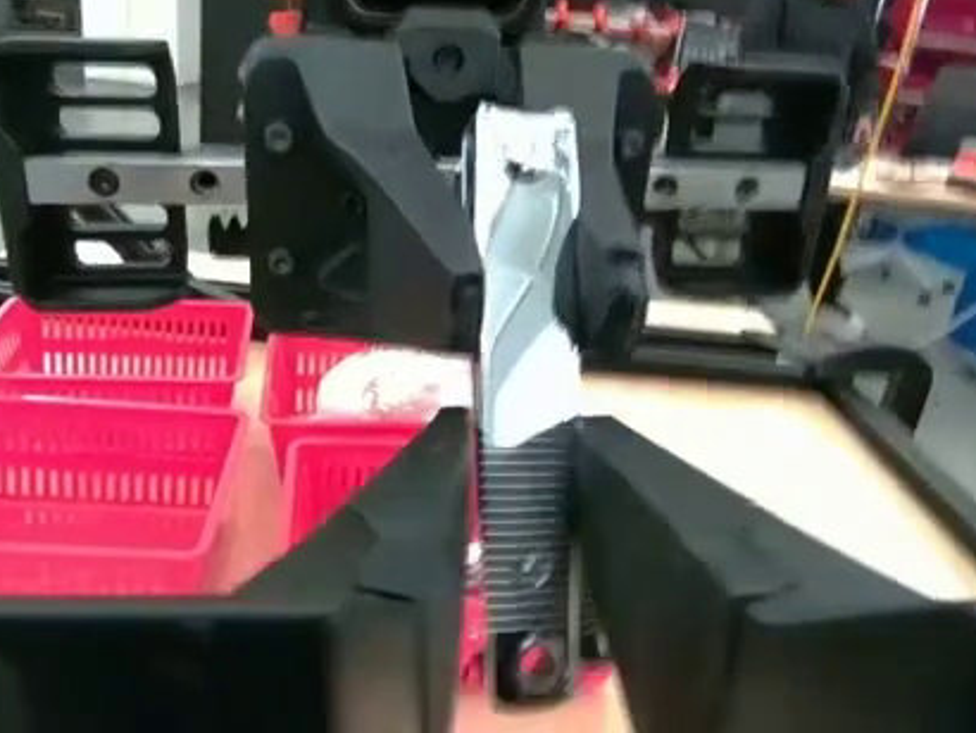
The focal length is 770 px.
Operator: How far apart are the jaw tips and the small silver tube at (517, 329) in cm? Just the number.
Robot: 1.6
